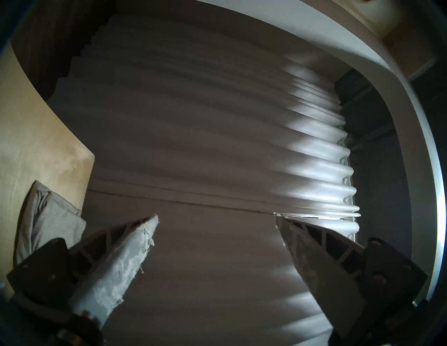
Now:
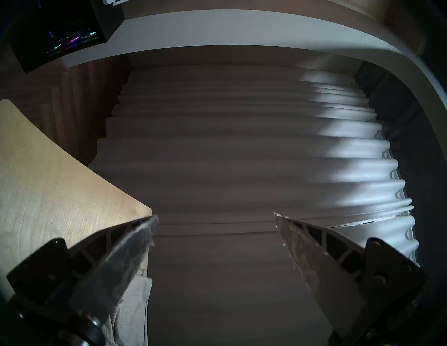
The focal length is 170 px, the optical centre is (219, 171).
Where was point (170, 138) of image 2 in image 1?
[135, 90]
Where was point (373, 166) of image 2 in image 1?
[329, 168]
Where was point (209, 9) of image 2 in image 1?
out of view
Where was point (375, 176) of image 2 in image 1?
[329, 177]
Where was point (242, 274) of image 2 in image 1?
[184, 244]
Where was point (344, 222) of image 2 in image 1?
[289, 212]
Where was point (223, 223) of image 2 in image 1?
[174, 191]
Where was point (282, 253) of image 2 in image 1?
[227, 229]
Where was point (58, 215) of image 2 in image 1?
out of view
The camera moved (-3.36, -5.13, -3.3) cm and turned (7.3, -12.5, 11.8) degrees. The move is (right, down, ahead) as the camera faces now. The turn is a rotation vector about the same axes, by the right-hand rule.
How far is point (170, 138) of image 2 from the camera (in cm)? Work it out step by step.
Match in image 1: (135, 90)
Lens distortion: too large to triangulate
Depth by eye ≈ 136.9 cm
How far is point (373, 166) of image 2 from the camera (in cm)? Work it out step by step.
Match in image 1: (329, 168)
Lens distortion: too large to triangulate
Depth by eye ≈ 134.8 cm
